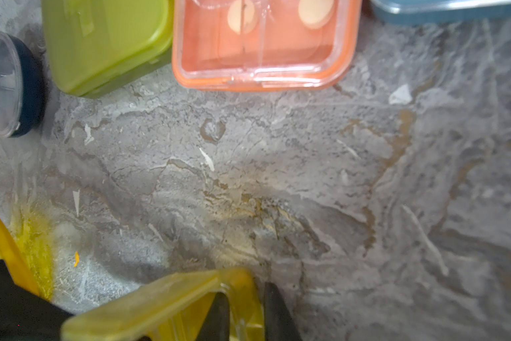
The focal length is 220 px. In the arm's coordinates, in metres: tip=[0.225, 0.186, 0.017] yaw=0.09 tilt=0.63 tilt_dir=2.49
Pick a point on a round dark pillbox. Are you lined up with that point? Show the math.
Round dark pillbox: at (9, 85)
Going straight down, the gripper lands at: (250, 297)
Gap right in the image ≈ -0.207 m
Gap up in the image ≈ 0.108 m
Image right, in the arm's axes = (cos(yaw), sin(yaw)) = (cos(0.09), sin(0.09)) = (0.996, 0.090)
Image up, in the arm's axes = (-sin(yaw), cos(yaw)) = (-0.090, 0.996)
Move = gap right × image right + gap up × image up = -0.207 × (0.996, 0.090) + 0.108 × (-0.090, 0.996) = (-0.216, 0.089) m
New position = tip + move = (0.225, 0.186) + (-0.216, 0.089) = (0.009, 0.275) m
Distance to move = √((-0.216)² + 0.089²) = 0.234 m
Lined up (within 0.02 m)? 0.234 ≥ 0.02, so no
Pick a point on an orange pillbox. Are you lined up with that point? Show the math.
Orange pillbox: at (264, 43)
Going straight down, the gripper lands at: (250, 297)
Gap right in the image ≈ 0.009 m
Gap up in the image ≈ 0.094 m
Image right, in the arm's axes = (cos(yaw), sin(yaw)) = (cos(0.09), sin(0.09)) = (0.996, 0.090)
Image up, in the arm's axes = (-sin(yaw), cos(yaw)) = (-0.090, 0.996)
Move = gap right × image right + gap up × image up = 0.009 × (0.996, 0.090) + 0.094 × (-0.090, 0.996) = (0.001, 0.094) m
New position = tip + move = (0.225, 0.186) + (0.001, 0.094) = (0.226, 0.280) m
Distance to move = √(0.001² + 0.094²) = 0.094 m
Lined up (within 0.02 m)? 0.094 ≥ 0.02, so no
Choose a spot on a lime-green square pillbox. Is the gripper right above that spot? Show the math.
Lime-green square pillbox: at (105, 33)
Going straight down, the gripper lands at: (250, 297)
Gap right in the image ≈ -0.071 m
Gap up in the image ≈ 0.112 m
Image right, in the arm's axes = (cos(yaw), sin(yaw)) = (cos(0.09), sin(0.09)) = (0.996, 0.090)
Image up, in the arm's axes = (-sin(yaw), cos(yaw)) = (-0.090, 0.996)
Move = gap right × image right + gap up × image up = -0.071 × (0.996, 0.090) + 0.112 × (-0.090, 0.996) = (-0.081, 0.105) m
New position = tip + move = (0.225, 0.186) + (-0.081, 0.105) = (0.144, 0.291) m
Distance to move = √((-0.081)² + 0.105²) = 0.133 m
Lined up (within 0.02 m)? 0.133 ≥ 0.02, so no
